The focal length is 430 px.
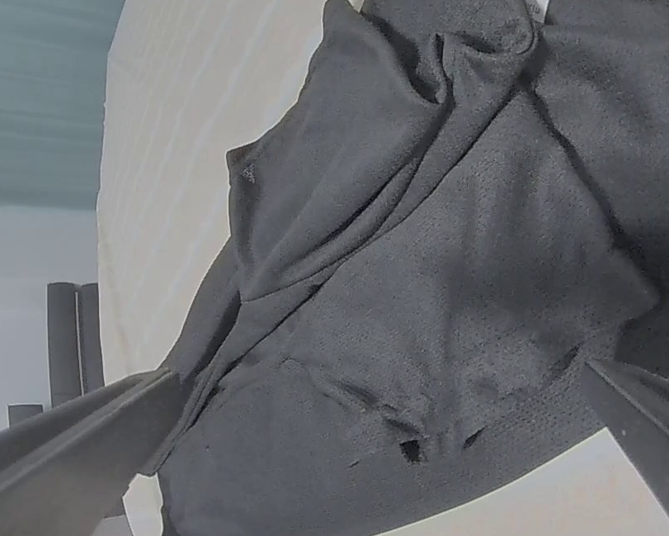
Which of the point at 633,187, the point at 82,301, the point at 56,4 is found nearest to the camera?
the point at 633,187

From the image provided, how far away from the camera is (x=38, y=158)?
1912mm

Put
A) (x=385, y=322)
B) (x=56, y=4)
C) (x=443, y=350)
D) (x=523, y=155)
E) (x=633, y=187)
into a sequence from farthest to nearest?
(x=56, y=4) → (x=385, y=322) → (x=443, y=350) → (x=523, y=155) → (x=633, y=187)

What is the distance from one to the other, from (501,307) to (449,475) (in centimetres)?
6.6

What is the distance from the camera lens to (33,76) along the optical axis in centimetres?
149.2

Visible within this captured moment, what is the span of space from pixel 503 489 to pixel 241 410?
184 millimetres

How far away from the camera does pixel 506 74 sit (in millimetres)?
112

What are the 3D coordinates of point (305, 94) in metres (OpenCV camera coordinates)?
(-0.016, -0.086, 0.204)

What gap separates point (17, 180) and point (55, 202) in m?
0.275

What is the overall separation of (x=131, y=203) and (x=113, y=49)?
0.903m

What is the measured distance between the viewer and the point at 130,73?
0.775m

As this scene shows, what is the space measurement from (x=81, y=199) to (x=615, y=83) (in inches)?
107.08

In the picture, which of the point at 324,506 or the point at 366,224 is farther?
the point at 324,506

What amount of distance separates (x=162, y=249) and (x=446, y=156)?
1.342ft

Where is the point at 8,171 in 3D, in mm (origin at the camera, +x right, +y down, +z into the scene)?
(-1717, -411, 1917)

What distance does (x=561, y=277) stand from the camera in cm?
10.6

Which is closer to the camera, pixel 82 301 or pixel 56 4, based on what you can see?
pixel 56 4

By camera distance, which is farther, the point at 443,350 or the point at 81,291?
the point at 81,291

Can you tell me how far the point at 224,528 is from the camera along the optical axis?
1.075 feet

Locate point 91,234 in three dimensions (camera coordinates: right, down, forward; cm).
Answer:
(-142.2, -14.4, 235.9)

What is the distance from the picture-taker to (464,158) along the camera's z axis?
13.0 cm

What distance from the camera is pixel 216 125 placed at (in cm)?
34.3

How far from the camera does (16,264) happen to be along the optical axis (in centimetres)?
204.5
